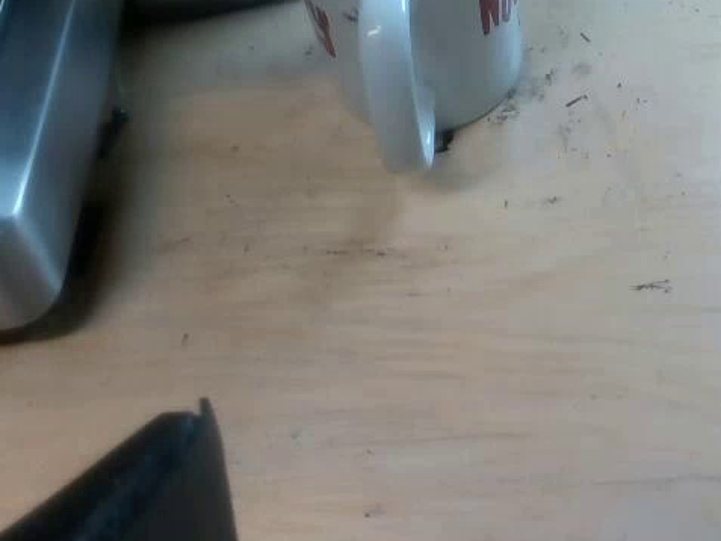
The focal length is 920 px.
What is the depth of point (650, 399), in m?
0.30
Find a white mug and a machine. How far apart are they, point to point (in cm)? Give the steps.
White mug: pixel (416, 6), depth ≈ 31.4 cm
Machine: pixel (46, 120), depth ≈ 32.1 cm
Difference across the image ≈ 13.3 cm
Depth difference = 32.1 - 31.4 = 0.7 cm
Straight-line distance = sqrt(difference across the image^2 + depth difference^2) = sqrt(13.3^2 + 0.7^2) = 13.3 cm
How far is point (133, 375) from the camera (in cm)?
32.0
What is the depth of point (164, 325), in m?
0.33
